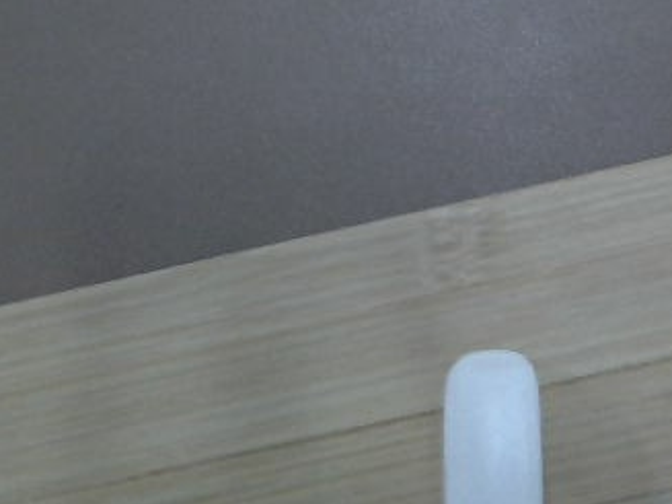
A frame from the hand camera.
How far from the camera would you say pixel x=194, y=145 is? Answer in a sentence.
The photo places pixel x=194, y=145 at a depth of 9.0 inches.

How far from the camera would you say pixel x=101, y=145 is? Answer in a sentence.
The photo places pixel x=101, y=145 at a depth of 9.2 inches.

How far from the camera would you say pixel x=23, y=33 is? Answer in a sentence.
The photo places pixel x=23, y=33 at a depth of 9.9 inches.

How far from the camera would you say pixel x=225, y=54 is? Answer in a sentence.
The photo places pixel x=225, y=54 at a depth of 9.3 inches.

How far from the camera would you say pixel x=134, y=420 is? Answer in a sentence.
The photo places pixel x=134, y=420 at a depth of 7.5 inches.

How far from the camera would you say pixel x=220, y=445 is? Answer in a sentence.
The photo places pixel x=220, y=445 at a depth of 7.3 inches.

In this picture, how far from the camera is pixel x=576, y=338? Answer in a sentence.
In this image, the depth of pixel x=576, y=338 is roughly 7.1 inches.

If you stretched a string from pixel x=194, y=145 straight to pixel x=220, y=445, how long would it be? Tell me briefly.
Straight-line distance, pixel x=194, y=145 to pixel x=220, y=445: 3.0 inches.

